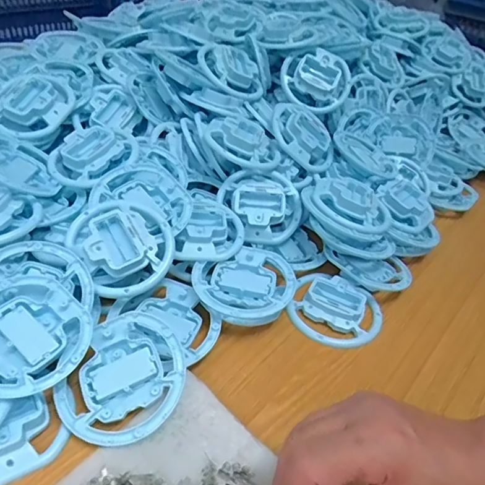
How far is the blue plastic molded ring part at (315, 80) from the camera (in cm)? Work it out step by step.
Opposite edges: (280, 80), (351, 80)
Actual size: about 10.6 cm
Size in the image = 351 - 280 = 71 px
Focal length: about 430 px
Distance = focal length * actual size / size in the image = 430 * 10.6 / 71 = 64.2 cm
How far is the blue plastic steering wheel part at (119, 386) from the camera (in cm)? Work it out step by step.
Opposite edges: (165, 325), (84, 440)
Actual size: about 11.8 cm
Size in the image = sqrt((165 - 84)^2 + (440 - 325)^2) = 141 px
Distance = focal length * actual size / size in the image = 430 * 11.8 / 141 = 36.0 cm
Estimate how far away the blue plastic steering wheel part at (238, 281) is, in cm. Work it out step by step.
Opposite edges: (191, 283), (297, 283)
Actual size: about 11.1 cm
Size in the image = 297 - 191 = 106 px
Distance = focal length * actual size / size in the image = 430 * 11.1 / 106 = 45.0 cm
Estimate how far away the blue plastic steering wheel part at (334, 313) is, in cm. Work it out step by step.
Opposite edges: (286, 310), (381, 310)
Actual size: about 10.3 cm
Size in the image = 381 - 286 = 95 px
Distance = focal length * actual size / size in the image = 430 * 10.3 / 95 = 46.6 cm
